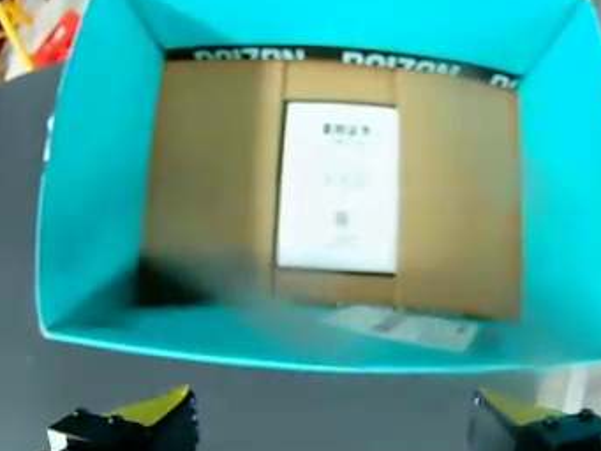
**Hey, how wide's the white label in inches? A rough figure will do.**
approx. 4 inches

